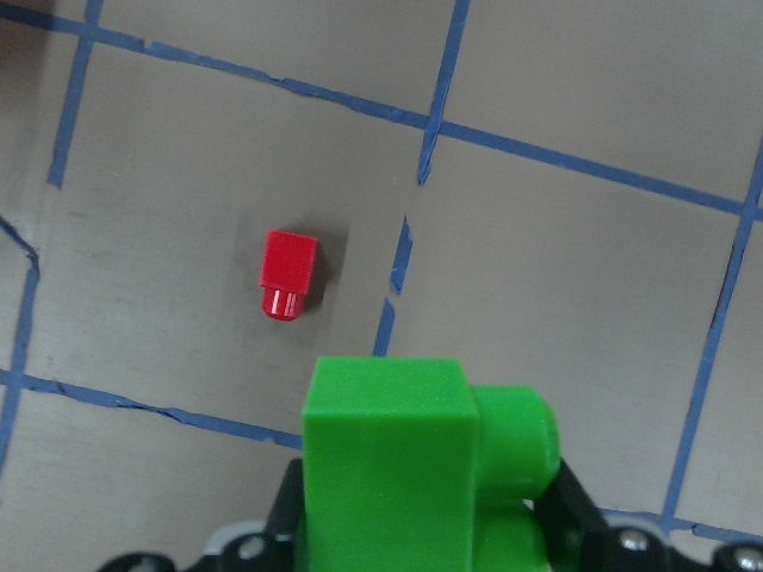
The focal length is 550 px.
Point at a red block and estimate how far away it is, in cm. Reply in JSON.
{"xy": [290, 253], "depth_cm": 35.0}
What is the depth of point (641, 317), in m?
0.401
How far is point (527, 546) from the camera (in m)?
0.136
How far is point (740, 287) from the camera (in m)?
0.405
